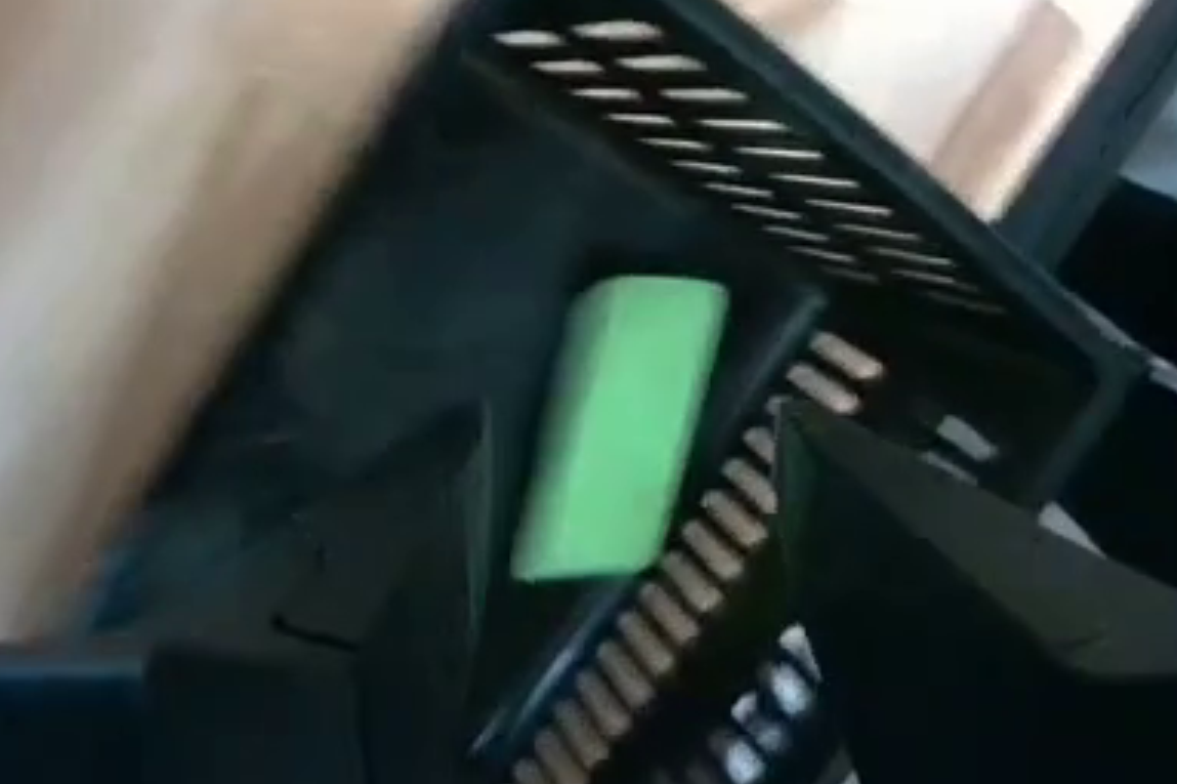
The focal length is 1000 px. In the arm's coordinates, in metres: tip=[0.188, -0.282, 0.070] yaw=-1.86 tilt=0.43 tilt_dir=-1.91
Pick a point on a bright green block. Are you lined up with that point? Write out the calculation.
Bright green block: pixel (640, 336)
Going straight down, the gripper lands at: (460, 271)
Error right in the image ≈ 0.025 m
Error up in the image ≈ -0.011 m
Image right, in the arm's axes = (cos(yaw), sin(yaw)) = (cos(-1.86), sin(-1.86)) = (-0.285, -0.958)
Image up, in the arm's axes = (-sin(yaw), cos(yaw)) = (0.958, -0.285)
Move = error right * image right + error up * image up = 0.025 * (-0.285, -0.958) + (-0.011) * (0.958, -0.285) = (-0.018, -0.021) m
Target = tip + move = (0.188, -0.282) + (-0.018, -0.021) = (0.170, -0.303) m
Distance to move = sqrt((-0.018)^2 + (-0.021)^2) = 0.028 m
Lined up (within 0.02 m)? 0.028 >= 0.02, so no
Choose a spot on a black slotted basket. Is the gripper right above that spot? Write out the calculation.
Black slotted basket: pixel (613, 142)
Going straight down, the gripper lands at: (460, 271)
Error right in the image ≈ 0.025 m
Error up in the image ≈ 0.018 m
Image right, in the arm's axes = (cos(yaw), sin(yaw)) = (cos(-1.86), sin(-1.86)) = (-0.285, -0.958)
Image up, in the arm's axes = (-sin(yaw), cos(yaw)) = (0.958, -0.285)
Move = error right * image right + error up * image up = 0.025 * (-0.285, -0.958) + 0.018 * (0.958, -0.285) = (0.010, -0.029) m
Target = tip + move = (0.188, -0.282) + (0.010, -0.029) = (0.198, -0.311) m
Distance to move = sqrt(0.010^2 + (-0.029)^2) = 0.031 m
Lined up (within 0.02 m)? 0.031 >= 0.02, so no
